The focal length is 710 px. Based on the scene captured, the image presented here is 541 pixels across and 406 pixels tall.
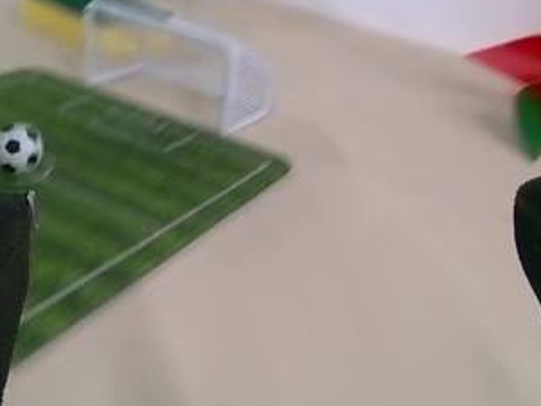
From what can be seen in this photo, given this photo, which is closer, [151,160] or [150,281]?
[150,281]

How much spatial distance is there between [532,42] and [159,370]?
469mm

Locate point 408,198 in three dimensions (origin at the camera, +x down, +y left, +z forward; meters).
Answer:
(-0.003, -0.077, 0.399)

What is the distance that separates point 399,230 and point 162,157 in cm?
13.1

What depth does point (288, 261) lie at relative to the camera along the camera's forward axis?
0.31m

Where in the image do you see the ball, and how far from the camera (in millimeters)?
[18,148], 331 millimeters

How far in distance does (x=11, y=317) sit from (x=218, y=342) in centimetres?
16.5

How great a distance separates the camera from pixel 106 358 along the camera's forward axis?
233 millimetres

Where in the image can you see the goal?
[177, 56]

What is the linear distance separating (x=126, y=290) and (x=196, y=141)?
6.16 inches

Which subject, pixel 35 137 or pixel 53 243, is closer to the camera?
pixel 53 243

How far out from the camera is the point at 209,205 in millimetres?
342

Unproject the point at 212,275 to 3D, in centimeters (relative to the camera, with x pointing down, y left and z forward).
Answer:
(3.0, 2.4, 28.9)

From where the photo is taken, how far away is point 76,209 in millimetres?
312

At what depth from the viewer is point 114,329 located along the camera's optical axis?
0.810ft

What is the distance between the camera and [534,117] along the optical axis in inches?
20.31

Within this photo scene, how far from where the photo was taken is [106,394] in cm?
21.8

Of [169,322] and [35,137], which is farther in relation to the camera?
[35,137]

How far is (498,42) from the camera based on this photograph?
2.496 feet
